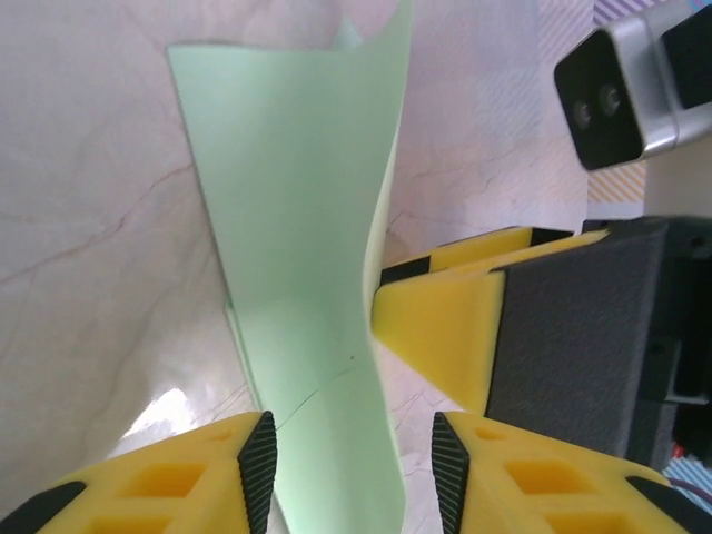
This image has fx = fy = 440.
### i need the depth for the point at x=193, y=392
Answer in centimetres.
10.6 cm.

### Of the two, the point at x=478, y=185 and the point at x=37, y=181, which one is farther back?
The point at x=478, y=185.

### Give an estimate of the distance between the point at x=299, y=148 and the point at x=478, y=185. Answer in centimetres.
14.0 cm.

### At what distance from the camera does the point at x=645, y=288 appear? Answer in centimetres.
9.6 cm.

